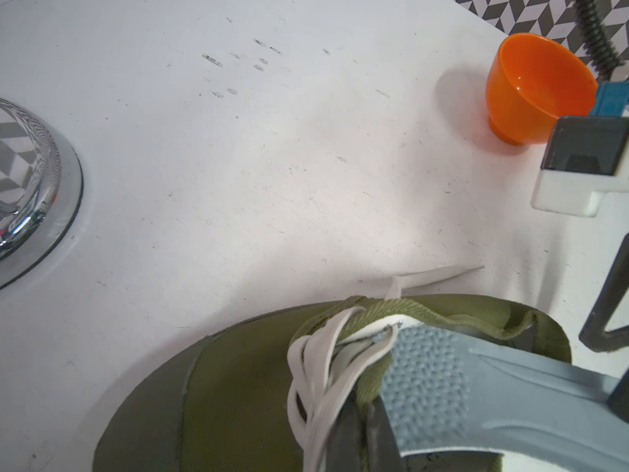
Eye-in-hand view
closer to camera: the surface at [193, 338] or the surface at [112, 162]?
A) the surface at [193, 338] B) the surface at [112, 162]
-> A
How far are the surface at [249, 139] and the surface at [122, 120] from each other?
A) 10.5 centimetres B) 7.4 centimetres
-> A
As seen in the photo, which lies farther from the camera: the surface at [197, 432] or the surface at [221, 246]?
A) the surface at [221, 246] B) the surface at [197, 432]
-> A
Checking: how far is the surface at [333, 209] from the surface at [112, 162]?
A) 9.8 centimetres B) 33.2 centimetres C) 18.1 centimetres D) 5.4 centimetres
-> C
Estimate the camera's range to the surface at [122, 120].
A) 13.7 centimetres B) 25.0 centimetres
-> B
